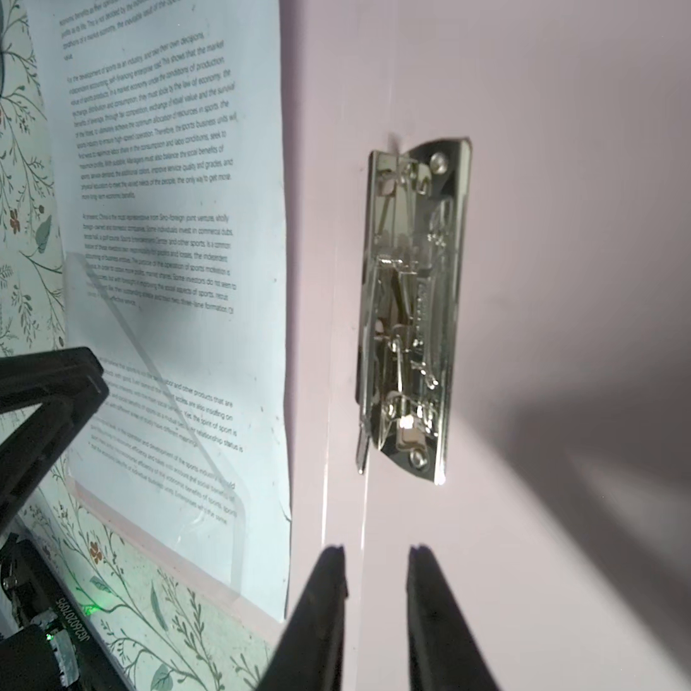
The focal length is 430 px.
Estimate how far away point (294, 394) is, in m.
0.173
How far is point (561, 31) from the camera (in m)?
0.102
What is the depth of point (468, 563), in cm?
13.8
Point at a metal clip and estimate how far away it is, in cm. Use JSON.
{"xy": [412, 312], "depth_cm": 13.1}
